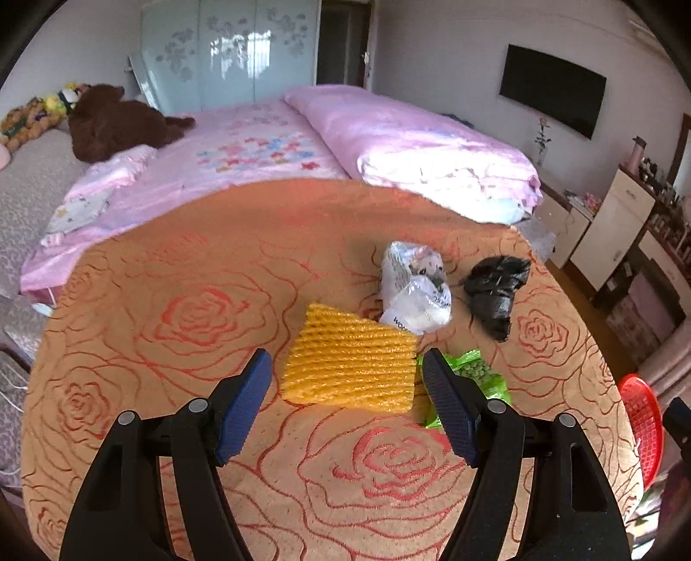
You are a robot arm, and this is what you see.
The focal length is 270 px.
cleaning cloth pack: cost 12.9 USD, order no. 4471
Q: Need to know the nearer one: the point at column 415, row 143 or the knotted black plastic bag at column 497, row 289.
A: knotted black plastic bag
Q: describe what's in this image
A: A two-fingered gripper is over a rose-patterned surface holding a folded yellow cloth and some crumpled wrappers or bags, with a pink-covered bed, a brown stuffed toy and a wall-mounted TV behind.
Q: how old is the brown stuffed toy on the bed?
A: Can't tell its age from the photo.
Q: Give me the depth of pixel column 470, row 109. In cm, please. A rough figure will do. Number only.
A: 192
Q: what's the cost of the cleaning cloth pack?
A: The cleaning cloth pack costs 12.9 USD.
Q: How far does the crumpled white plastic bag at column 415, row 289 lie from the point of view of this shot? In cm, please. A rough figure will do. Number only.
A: 17
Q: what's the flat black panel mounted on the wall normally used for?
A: watching shows or videos
